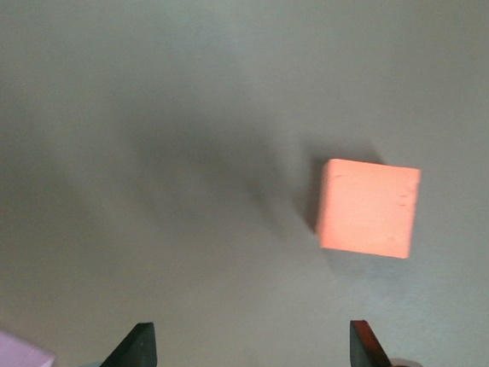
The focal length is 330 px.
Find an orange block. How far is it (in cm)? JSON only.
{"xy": [367, 208], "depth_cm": 22.5}
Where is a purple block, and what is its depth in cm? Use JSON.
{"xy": [26, 364], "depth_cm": 28.9}
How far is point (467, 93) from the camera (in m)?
0.274
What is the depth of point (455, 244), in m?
0.281
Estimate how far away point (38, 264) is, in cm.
30.1
